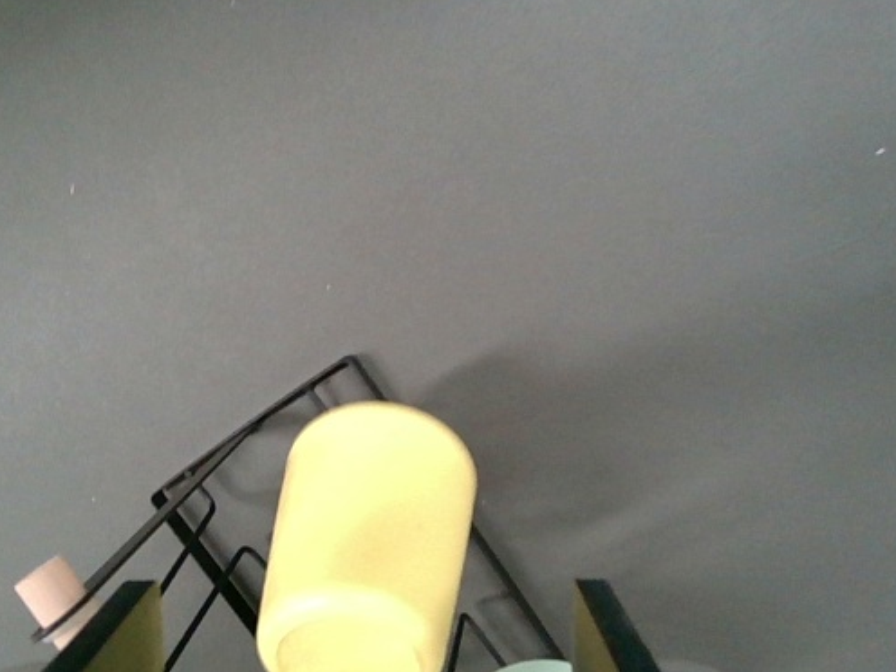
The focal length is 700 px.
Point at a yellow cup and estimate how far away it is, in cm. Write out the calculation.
Position in the image: (376, 508)
Edge pixels: (273, 542), (460, 575)
Size in the image = sqrt((460 - 273)^2 + (575 - 542)^2) = 190 px
Actual size: about 6.2 cm
Depth = focal length * actual size / size in the image = 700 * 6.2 / 190 = 22.8 cm
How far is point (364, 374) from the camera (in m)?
0.35
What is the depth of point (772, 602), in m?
0.35
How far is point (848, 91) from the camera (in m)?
0.30
